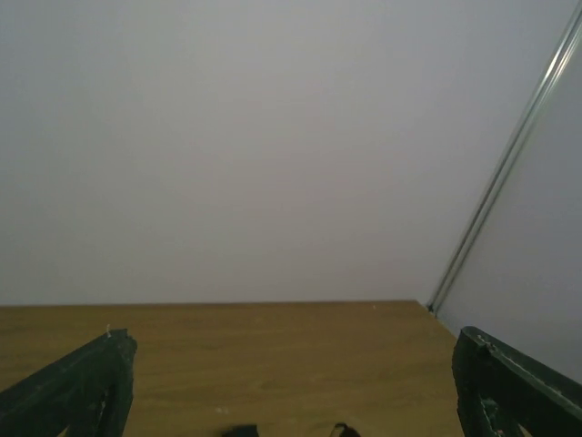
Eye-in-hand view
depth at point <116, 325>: 623 millimetres
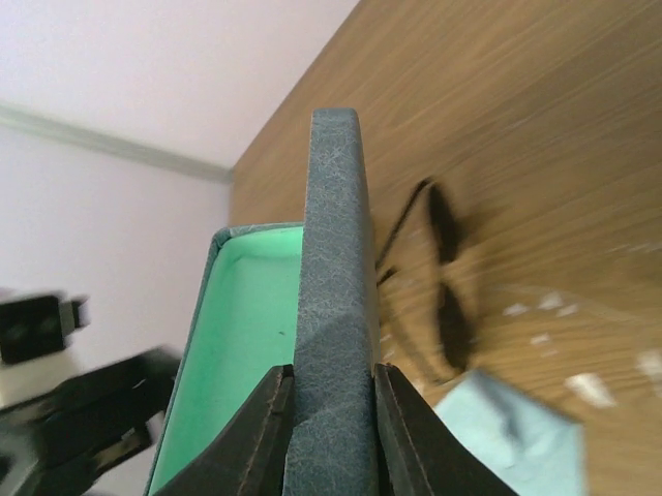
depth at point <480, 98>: 325 millimetres
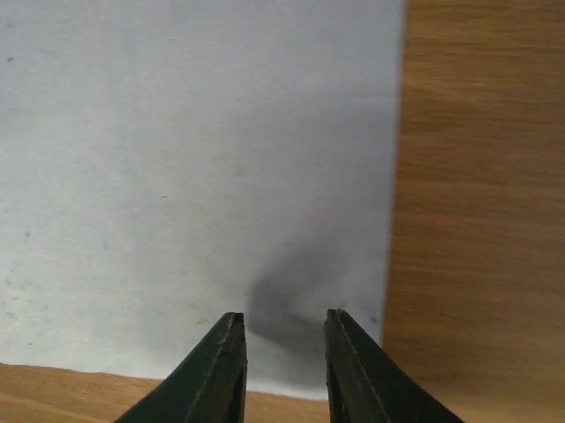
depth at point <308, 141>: 89 millimetres
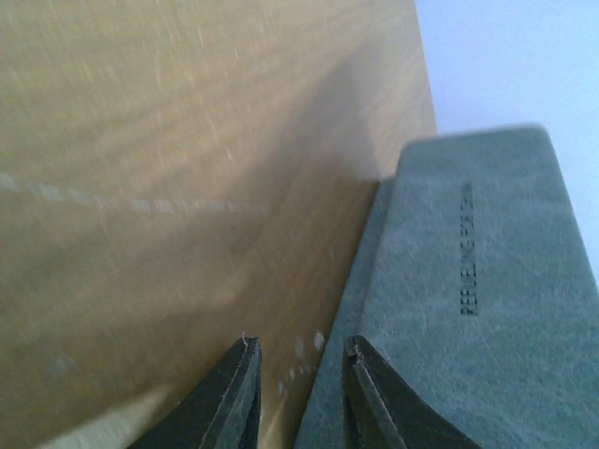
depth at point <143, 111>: 75 millimetres
